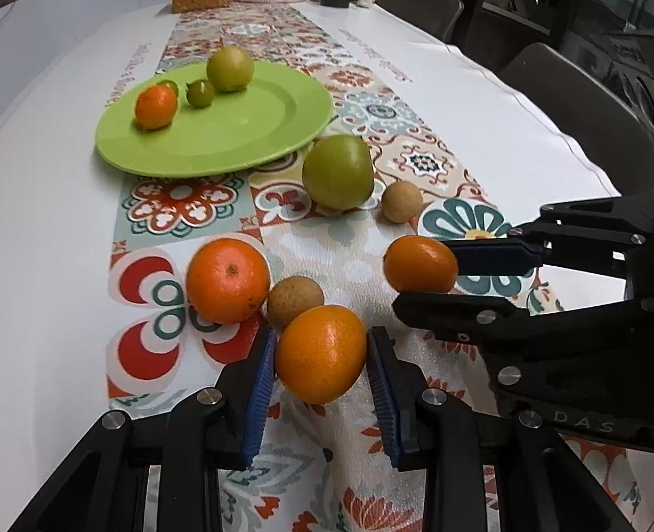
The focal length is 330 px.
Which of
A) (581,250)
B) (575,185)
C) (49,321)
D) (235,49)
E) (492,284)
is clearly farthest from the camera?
(575,185)

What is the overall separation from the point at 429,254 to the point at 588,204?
3.67 inches

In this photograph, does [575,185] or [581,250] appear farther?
[575,185]

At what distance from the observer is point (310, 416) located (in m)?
0.140

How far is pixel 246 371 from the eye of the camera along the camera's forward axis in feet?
0.304

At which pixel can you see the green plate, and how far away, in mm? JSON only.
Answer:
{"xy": [266, 130], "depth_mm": 256}

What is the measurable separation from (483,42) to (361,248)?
216.1 centimetres

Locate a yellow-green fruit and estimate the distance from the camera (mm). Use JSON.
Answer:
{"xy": [230, 69], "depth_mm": 266}

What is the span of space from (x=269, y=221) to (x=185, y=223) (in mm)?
55

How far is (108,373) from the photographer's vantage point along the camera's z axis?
0.134 meters

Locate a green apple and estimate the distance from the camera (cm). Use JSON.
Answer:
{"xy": [337, 171], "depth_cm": 18.5}

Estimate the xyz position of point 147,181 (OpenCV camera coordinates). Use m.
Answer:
(-0.135, -0.062, 0.215)

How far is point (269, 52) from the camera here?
395 millimetres

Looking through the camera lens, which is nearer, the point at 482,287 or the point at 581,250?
the point at 581,250

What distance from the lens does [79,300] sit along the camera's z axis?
0.153 metres

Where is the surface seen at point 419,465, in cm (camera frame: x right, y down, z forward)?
(2.3, 4.9, 6.7)

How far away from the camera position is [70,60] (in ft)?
1.321

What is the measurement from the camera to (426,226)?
21.9 centimetres

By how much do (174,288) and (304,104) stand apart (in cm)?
20.2

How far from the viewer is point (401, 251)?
0.470 feet
